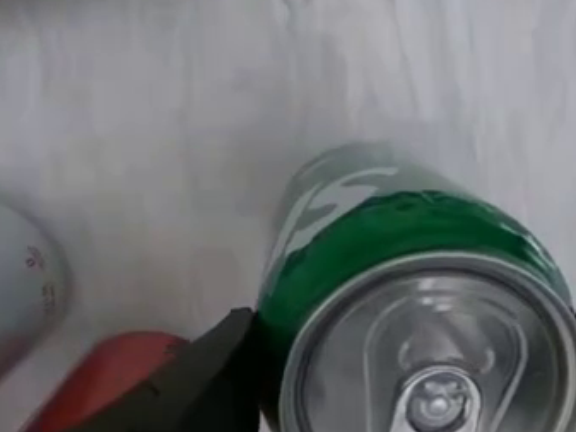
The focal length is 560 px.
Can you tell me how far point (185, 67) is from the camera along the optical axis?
0.635 feet

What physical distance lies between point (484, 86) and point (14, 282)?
0.16 metres

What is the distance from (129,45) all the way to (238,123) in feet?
0.14

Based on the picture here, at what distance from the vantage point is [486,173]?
0.646ft

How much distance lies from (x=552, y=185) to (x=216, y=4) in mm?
135

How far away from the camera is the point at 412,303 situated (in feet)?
0.29

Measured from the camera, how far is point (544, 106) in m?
0.19

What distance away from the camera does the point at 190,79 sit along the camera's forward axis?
194mm

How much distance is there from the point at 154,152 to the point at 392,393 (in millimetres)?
136

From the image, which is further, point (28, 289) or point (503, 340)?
point (28, 289)

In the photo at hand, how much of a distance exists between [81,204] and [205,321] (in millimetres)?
60

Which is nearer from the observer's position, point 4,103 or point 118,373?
point 118,373

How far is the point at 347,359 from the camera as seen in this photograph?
0.09 metres

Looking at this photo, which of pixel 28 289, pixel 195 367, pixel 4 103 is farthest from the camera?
pixel 4 103

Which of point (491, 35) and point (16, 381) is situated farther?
point (16, 381)

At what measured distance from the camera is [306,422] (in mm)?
91

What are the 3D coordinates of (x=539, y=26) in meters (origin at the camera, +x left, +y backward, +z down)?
(-0.088, -0.187, -0.066)

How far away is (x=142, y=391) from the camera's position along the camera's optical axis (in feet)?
0.24

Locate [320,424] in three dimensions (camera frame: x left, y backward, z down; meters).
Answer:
(-0.006, -0.091, 0.035)

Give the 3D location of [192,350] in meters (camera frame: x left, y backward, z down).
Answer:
(0.015, -0.087, 0.021)

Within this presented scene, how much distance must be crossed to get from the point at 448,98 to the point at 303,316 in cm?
13.1

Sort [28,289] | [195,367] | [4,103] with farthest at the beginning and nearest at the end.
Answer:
[4,103]
[28,289]
[195,367]

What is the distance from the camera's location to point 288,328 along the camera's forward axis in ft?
0.30
